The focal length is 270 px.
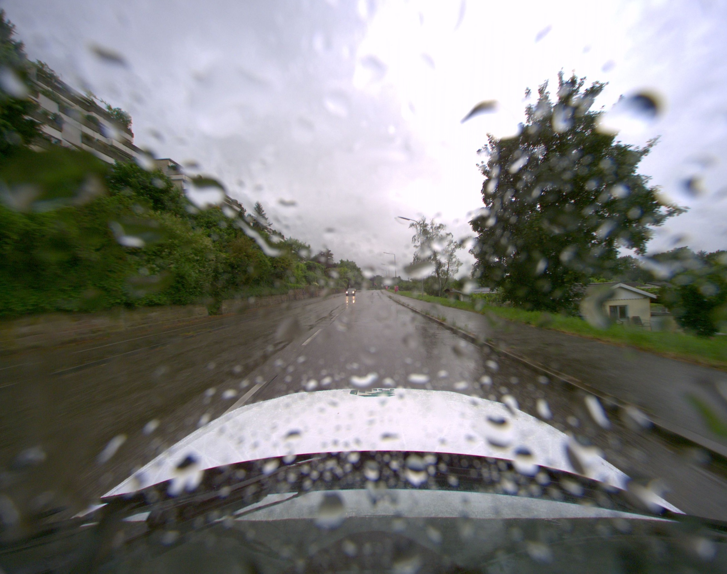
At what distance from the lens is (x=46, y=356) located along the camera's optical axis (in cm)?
661

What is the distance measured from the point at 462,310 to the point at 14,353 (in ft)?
50.8

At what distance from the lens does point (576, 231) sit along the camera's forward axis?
13.7 meters

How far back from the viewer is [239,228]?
19542mm

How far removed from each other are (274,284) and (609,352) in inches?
1056

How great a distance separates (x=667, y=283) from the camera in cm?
1217

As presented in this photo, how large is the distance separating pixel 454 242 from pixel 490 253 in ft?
106

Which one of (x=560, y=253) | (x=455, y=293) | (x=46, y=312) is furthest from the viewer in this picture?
(x=455, y=293)

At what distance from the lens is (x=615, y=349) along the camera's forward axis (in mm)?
5400

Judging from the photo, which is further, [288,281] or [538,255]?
[288,281]

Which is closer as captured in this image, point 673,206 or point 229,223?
point 673,206

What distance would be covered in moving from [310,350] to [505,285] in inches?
710

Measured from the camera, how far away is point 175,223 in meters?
14.3

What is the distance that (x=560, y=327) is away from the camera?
7.52 meters

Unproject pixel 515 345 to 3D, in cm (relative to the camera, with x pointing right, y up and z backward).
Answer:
(338, -136, -627)

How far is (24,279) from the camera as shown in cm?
754

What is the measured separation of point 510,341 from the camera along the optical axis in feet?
21.7

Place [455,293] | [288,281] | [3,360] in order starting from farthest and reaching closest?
[455,293] > [288,281] > [3,360]

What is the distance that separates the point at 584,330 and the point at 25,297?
47.5 ft

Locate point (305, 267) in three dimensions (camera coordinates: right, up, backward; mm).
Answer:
(-11505, 3274, -49297)

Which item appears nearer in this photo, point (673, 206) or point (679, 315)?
point (679, 315)

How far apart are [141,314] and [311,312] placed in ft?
27.6

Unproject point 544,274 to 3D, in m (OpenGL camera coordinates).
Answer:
(11.17, 0.70, -17.29)
